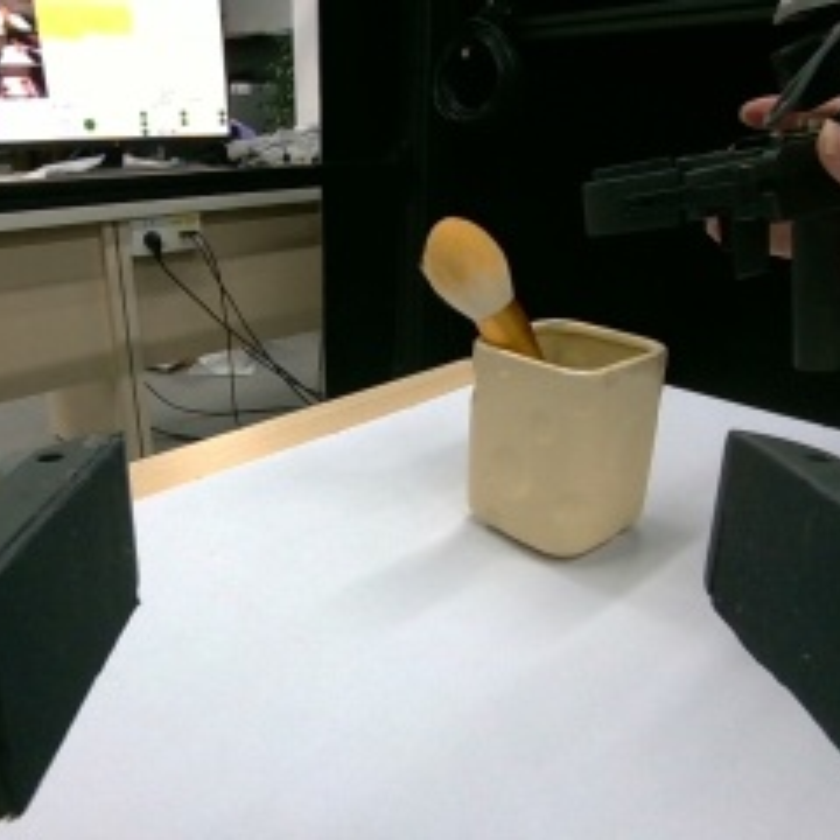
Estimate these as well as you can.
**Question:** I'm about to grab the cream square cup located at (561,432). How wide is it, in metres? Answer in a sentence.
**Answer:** The span of the cream square cup located at (561,432) from edge to edge is 0.100 metres.

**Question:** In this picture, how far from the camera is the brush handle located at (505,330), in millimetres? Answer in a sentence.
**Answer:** The z-distance from the camera to the brush handle located at (505,330) is 406 millimetres.

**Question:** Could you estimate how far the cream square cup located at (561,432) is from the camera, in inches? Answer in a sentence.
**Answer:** Relative to the camera, the cream square cup located at (561,432) sits at a depth of 15.0 inches.

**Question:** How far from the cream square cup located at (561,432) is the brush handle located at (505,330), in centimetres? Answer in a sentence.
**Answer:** As the crow flies, the brush handle located at (505,330) to the cream square cup located at (561,432) is 6.4 centimetres.

